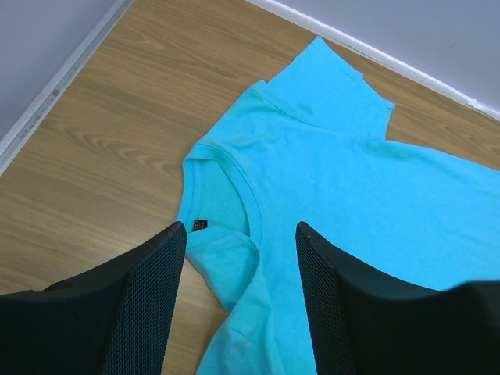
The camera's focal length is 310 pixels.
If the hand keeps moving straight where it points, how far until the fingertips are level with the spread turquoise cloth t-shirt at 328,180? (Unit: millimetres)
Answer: The spread turquoise cloth t-shirt at 328,180: 188 millimetres.
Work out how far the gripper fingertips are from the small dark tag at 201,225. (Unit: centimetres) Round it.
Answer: Something like 20 centimetres.
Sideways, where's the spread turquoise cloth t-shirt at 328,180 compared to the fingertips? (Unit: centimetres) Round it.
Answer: Probably 11 centimetres right.
